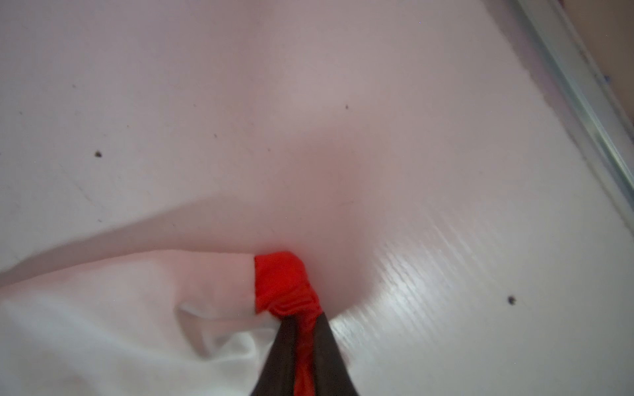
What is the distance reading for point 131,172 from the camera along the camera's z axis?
9.4 cm

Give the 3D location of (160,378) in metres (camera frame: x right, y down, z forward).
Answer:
(-0.062, 0.070, 0.093)

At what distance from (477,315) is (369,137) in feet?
0.272

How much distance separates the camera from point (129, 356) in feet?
0.297

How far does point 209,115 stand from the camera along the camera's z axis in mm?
88

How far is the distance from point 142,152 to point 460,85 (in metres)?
0.126

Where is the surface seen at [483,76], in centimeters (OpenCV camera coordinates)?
(6.2, -4.0, 7.8)

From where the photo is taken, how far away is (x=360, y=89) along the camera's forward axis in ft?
0.269

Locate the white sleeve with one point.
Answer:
(137, 308)

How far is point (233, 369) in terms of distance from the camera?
9.0 centimetres

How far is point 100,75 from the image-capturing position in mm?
88

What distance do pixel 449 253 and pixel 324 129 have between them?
6.8 centimetres

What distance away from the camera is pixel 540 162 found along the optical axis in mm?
81

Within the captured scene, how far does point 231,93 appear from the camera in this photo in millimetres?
86

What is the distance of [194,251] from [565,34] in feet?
0.496
